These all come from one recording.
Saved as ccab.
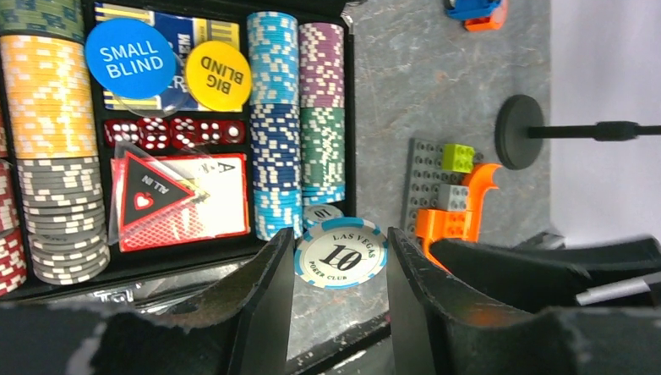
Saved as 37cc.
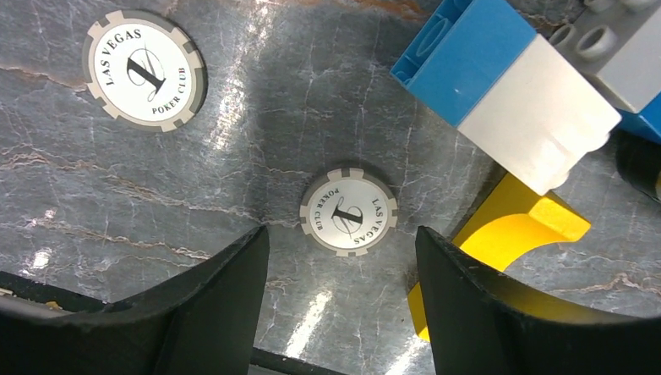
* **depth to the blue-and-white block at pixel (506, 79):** 97 millimetres.
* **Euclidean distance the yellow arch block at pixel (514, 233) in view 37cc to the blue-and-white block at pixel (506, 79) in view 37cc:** 67 millimetres.
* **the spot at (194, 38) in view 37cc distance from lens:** 124 millimetres.
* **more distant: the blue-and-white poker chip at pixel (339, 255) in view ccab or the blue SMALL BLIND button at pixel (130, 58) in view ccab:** The blue SMALL BLIND button.
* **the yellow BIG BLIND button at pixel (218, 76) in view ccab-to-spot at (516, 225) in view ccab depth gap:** 293 millimetres.
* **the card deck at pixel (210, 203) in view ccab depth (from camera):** 284 millimetres.
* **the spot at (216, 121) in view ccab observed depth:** 281 millimetres.
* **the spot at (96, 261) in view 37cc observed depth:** 162 millimetres.
